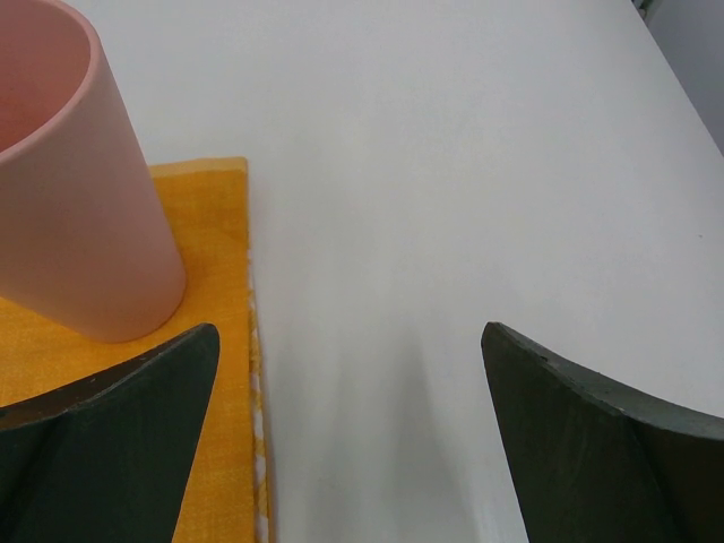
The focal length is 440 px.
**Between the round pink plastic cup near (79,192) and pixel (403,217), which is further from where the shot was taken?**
I think pixel (403,217).

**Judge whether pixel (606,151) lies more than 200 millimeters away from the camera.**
Yes.

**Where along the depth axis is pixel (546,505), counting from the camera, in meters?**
Its depth is about 0.102 meters.

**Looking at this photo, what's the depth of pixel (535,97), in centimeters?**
32.6 centimeters.

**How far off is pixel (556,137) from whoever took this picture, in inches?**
Roughly 12.0 inches.

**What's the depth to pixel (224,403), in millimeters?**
201 millimeters, roughly.

